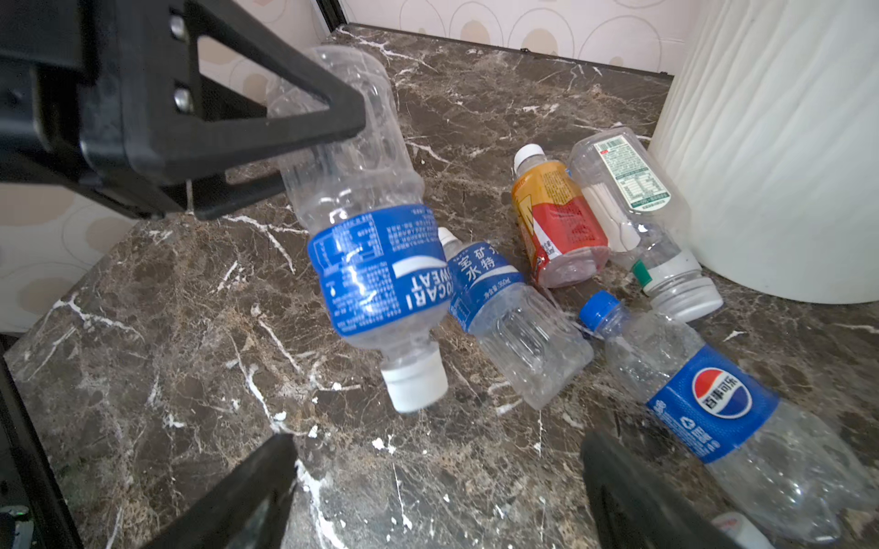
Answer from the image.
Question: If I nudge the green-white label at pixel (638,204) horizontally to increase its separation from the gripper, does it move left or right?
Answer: right

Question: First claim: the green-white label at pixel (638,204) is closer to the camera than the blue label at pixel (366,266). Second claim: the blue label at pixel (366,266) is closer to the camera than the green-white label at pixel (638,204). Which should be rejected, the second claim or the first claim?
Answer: the first claim

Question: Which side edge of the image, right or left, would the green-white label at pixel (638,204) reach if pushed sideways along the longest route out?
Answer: left

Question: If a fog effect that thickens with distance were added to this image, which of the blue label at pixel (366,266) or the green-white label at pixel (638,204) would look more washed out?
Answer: the green-white label

